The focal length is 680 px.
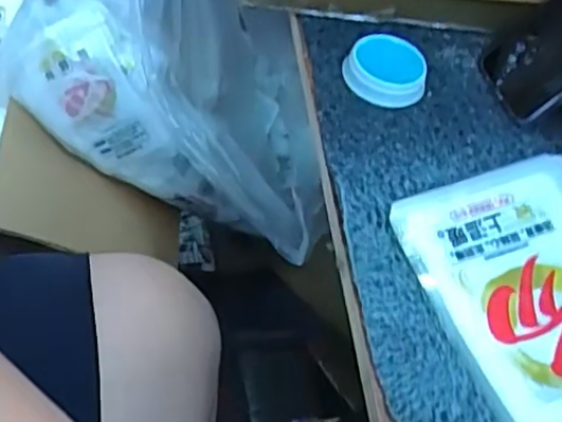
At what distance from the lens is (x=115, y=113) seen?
0.721 metres

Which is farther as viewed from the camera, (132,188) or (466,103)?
(132,188)

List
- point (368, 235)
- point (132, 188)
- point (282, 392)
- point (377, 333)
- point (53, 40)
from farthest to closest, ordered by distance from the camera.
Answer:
point (282, 392)
point (132, 188)
point (53, 40)
point (368, 235)
point (377, 333)

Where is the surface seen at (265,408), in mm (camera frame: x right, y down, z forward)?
(-22, 273, 922)

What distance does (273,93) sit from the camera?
0.786 metres

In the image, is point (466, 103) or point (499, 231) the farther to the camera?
point (466, 103)

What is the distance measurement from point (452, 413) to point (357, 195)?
0.150m

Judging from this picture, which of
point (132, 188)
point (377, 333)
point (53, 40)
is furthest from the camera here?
point (132, 188)

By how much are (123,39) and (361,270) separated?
1.338 ft

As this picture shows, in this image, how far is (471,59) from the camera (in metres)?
0.542

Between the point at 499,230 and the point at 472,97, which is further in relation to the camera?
the point at 472,97

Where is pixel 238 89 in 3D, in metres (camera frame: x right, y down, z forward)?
(-0.049, -0.142, 0.801)

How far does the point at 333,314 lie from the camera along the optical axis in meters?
1.117

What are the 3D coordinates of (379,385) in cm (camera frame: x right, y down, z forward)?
(5.4, 9.5, 36.2)

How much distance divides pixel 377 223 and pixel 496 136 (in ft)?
0.440

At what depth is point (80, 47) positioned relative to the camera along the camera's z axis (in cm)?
70.3

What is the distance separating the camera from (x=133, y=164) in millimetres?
767

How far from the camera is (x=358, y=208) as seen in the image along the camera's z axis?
43.1cm

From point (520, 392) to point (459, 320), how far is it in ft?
0.169

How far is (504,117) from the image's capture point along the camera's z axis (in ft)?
1.664

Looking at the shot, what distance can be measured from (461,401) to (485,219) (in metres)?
0.121

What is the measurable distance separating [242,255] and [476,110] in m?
0.709

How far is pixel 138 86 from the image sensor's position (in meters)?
0.710
